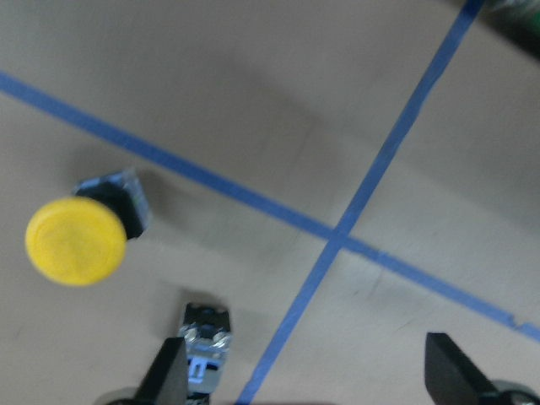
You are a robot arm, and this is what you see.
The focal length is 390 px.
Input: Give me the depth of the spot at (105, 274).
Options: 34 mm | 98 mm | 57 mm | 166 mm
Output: 166 mm
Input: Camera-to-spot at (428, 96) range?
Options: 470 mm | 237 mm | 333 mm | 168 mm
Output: 237 mm
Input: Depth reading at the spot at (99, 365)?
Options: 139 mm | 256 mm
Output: 256 mm
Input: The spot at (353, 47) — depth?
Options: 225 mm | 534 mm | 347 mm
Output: 225 mm
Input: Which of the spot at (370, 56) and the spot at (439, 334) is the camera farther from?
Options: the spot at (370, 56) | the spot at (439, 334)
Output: the spot at (370, 56)
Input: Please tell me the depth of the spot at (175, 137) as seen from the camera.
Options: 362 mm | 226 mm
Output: 226 mm
